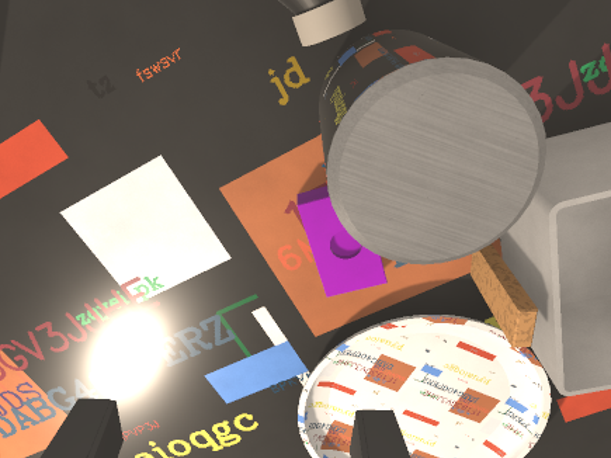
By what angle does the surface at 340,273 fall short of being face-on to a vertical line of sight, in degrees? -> 0
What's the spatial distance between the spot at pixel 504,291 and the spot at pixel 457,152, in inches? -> 5
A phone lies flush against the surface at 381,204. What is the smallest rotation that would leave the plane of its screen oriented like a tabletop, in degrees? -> 0
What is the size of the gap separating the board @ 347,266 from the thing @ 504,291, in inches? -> 2
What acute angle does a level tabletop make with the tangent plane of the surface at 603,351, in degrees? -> 90
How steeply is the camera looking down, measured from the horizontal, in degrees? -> 64
